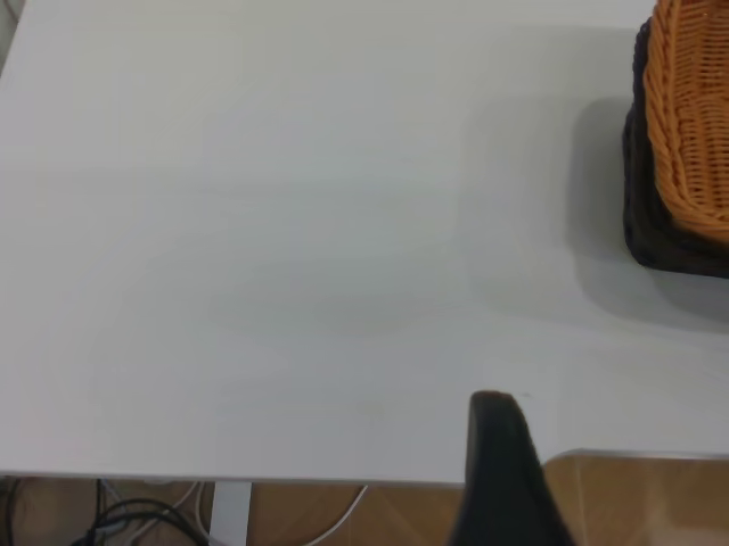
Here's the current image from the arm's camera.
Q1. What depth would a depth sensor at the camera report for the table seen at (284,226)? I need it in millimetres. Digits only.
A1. 529

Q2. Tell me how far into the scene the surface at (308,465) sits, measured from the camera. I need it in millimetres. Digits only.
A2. 454

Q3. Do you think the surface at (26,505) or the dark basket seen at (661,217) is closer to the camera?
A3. dark basket seen at (661,217)

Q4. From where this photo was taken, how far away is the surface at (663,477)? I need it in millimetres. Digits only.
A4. 1231

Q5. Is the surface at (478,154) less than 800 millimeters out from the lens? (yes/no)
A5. yes

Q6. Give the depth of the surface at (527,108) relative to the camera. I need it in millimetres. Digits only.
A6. 589

